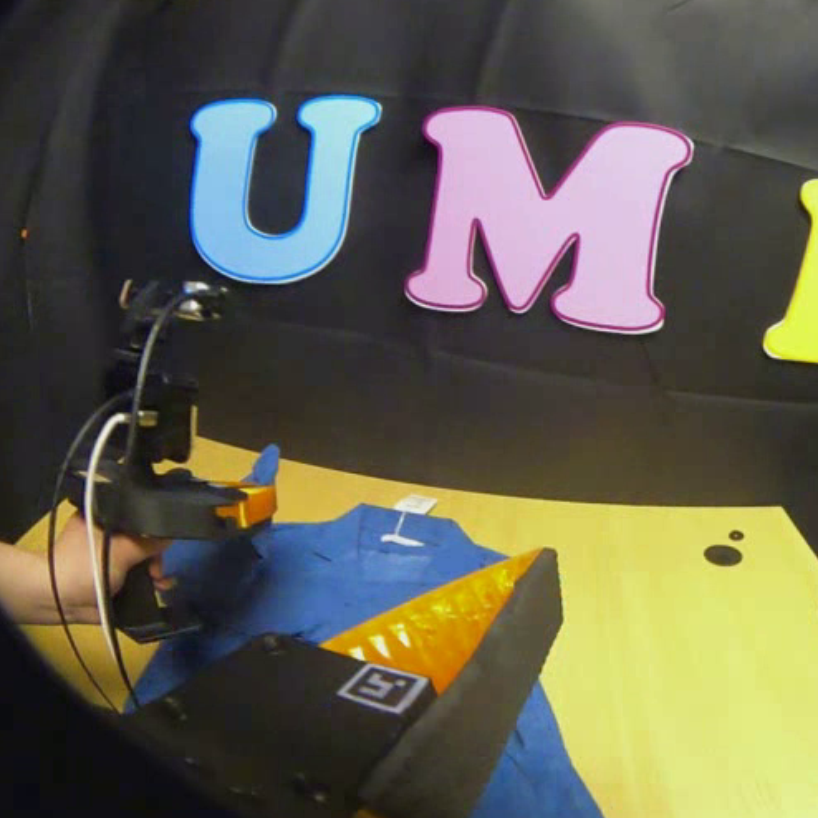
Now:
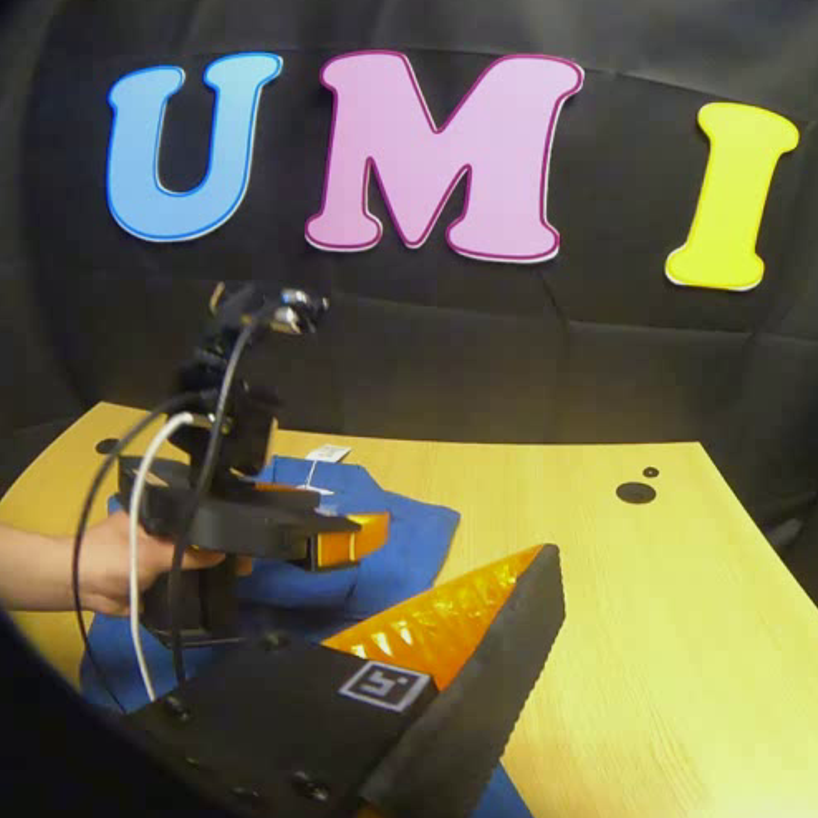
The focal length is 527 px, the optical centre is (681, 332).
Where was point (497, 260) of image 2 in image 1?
[602, 330]
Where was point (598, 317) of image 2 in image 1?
[696, 387]
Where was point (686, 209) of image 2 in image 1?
[786, 285]
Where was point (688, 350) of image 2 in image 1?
[780, 419]
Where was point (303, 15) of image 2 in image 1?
[402, 61]
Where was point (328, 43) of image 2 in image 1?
[430, 94]
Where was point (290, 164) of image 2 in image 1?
[387, 215]
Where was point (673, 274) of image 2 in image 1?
[770, 347]
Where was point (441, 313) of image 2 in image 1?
[542, 377]
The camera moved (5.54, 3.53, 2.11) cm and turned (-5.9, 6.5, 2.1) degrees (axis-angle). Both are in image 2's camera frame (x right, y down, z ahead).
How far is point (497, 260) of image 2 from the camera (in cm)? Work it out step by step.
Match in image 1: (602, 330)
Lens distortion: too large to triangulate
Depth by eye: about 66.0 cm
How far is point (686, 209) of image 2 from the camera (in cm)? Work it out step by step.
Match in image 1: (786, 285)
Lens distortion: too large to triangulate
Depth by eye: about 71.1 cm
